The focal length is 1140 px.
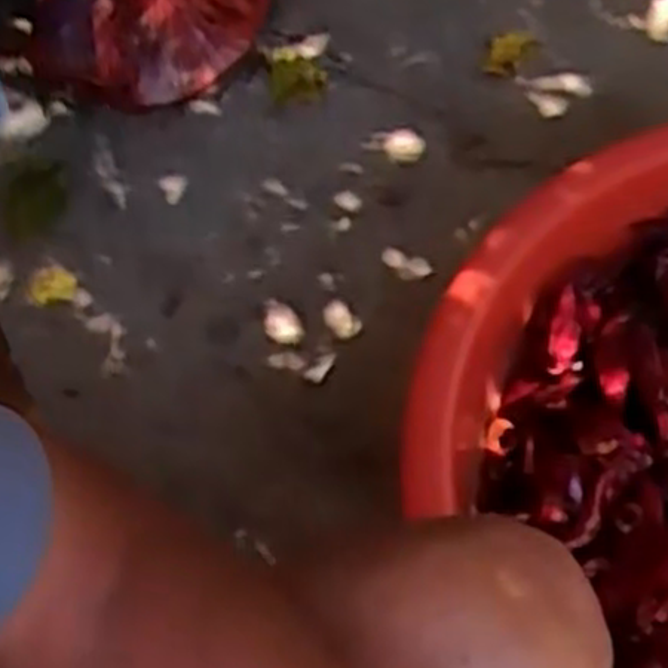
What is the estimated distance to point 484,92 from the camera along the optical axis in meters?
1.13

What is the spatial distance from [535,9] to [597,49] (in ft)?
0.26

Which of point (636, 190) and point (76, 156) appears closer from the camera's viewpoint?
point (636, 190)

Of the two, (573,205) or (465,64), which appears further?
(465,64)

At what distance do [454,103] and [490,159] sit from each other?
0.07 m

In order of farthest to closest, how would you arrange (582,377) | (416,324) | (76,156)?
(76,156)
(416,324)
(582,377)

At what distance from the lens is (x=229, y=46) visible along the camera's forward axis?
3.763 feet

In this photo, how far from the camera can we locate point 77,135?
1.12 meters

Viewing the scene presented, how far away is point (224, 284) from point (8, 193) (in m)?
0.23

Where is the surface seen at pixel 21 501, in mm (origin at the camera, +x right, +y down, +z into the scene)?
(-92, 49, 335)

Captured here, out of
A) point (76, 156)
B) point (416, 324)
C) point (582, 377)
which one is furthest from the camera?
point (76, 156)

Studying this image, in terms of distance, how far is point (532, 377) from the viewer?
80.5 centimetres

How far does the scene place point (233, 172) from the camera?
3.650 feet

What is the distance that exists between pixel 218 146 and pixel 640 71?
42.1 cm

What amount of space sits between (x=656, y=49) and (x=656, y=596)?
2.168 ft

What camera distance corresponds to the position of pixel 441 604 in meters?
0.37

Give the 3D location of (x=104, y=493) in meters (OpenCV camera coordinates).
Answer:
(-0.074, 0.052, 0.368)

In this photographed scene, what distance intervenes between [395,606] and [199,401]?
624 mm

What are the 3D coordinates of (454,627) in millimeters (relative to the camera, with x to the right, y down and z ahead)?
(39, 94, 367)

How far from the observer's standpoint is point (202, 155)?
1.12 metres

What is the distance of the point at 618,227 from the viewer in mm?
817

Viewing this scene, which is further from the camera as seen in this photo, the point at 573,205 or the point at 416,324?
the point at 416,324

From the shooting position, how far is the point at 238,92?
1148 mm
